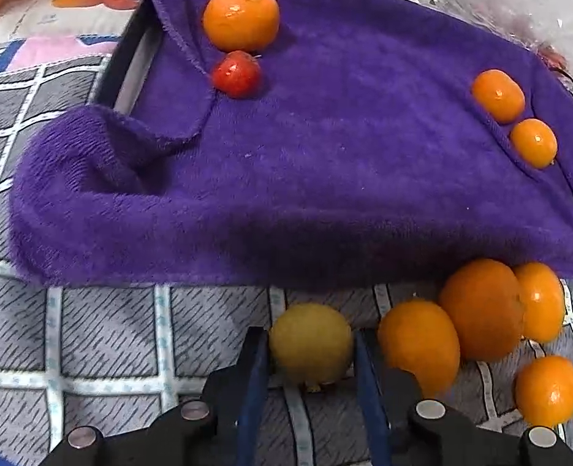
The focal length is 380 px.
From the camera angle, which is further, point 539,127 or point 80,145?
point 539,127

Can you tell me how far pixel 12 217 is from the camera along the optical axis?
0.344 ft

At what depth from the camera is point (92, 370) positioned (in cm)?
10.8

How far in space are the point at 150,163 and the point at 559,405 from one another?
198 mm

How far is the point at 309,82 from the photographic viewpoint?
0.20m

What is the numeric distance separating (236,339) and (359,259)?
0.168 ft

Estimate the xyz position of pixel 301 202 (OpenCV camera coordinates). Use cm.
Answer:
(0.6, -1.3, 15.6)

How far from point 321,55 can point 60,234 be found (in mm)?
185

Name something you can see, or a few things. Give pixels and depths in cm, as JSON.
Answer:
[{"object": "yellow fruit", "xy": [310, 343], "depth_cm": 10.8}]

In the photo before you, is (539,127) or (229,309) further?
(539,127)

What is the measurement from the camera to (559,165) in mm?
231

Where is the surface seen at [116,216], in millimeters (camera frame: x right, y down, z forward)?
(-49, -5, 101)

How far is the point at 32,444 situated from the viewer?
0.09m

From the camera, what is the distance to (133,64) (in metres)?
0.16

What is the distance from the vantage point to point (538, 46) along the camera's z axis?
28.5 centimetres

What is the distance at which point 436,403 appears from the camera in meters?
0.07

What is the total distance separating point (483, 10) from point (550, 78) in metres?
0.09

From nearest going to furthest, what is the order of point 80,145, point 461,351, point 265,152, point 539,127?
point 80,145
point 461,351
point 265,152
point 539,127
